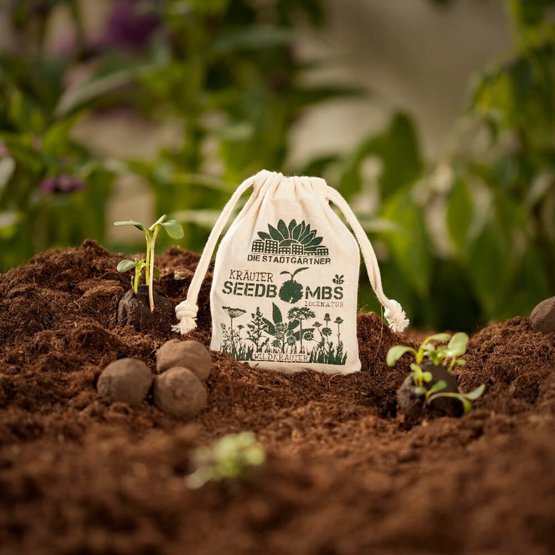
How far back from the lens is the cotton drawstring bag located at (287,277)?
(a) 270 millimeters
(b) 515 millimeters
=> b
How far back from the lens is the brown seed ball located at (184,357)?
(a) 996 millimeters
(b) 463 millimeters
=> b
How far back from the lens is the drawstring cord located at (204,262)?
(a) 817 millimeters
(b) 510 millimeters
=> b
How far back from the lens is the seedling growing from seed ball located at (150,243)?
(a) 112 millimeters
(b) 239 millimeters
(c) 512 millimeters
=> c
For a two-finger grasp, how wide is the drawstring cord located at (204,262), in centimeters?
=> 0.6 centimeters
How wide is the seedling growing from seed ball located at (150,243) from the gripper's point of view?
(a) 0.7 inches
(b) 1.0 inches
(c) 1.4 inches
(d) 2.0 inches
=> c
